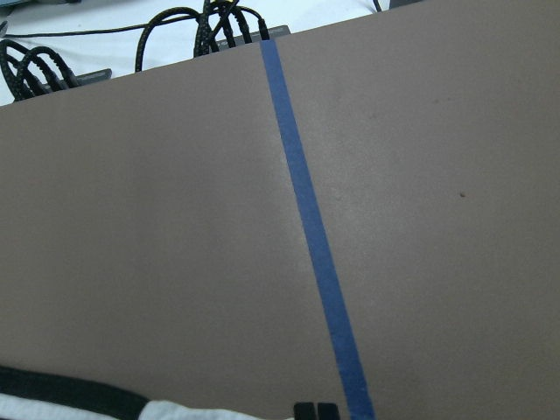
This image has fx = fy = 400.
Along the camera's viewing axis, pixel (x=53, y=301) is 20 centimeters out.
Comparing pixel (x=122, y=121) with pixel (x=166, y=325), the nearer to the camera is pixel (x=166, y=325).
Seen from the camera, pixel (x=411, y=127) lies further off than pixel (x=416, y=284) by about 4 centimeters.
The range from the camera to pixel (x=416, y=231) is 20 centimeters.
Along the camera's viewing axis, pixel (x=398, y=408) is 17 centimeters out.
